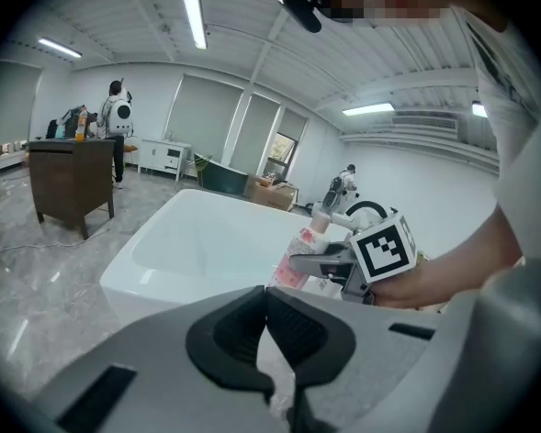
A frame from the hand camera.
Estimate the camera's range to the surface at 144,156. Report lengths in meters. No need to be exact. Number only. 2.2
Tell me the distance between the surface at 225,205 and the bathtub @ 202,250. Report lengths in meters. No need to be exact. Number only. 0.3
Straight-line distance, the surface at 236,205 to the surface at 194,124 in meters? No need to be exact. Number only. 3.3
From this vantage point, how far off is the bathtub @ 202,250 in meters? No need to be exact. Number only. 0.9
